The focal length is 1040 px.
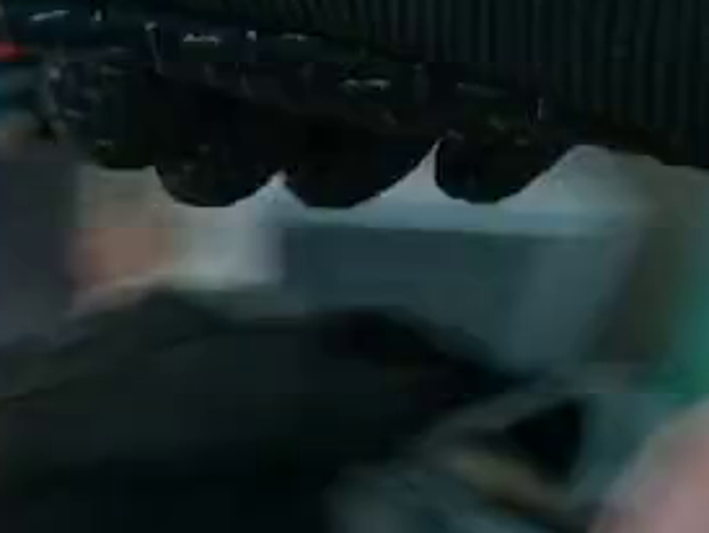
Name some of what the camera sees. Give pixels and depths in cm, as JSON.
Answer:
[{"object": "dark-clothed person", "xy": [164, 492], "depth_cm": 86.7}]

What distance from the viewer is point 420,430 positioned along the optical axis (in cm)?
101.8

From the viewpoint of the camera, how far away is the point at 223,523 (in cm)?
88.8

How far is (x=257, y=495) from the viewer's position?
2.957ft

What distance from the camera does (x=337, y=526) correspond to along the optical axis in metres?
0.940

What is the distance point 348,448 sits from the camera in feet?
3.112

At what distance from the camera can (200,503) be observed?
2.886ft
